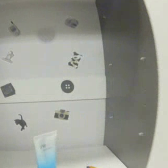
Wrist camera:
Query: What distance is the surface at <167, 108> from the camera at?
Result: 23.0 cm
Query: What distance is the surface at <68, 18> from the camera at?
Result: 51.5 cm
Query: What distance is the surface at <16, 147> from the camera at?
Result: 45.1 cm
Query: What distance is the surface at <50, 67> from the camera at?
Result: 49.3 cm
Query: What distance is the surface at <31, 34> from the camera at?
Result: 48.5 cm
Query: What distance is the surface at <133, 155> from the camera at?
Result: 32.5 cm
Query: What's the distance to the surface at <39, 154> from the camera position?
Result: 26.3 cm
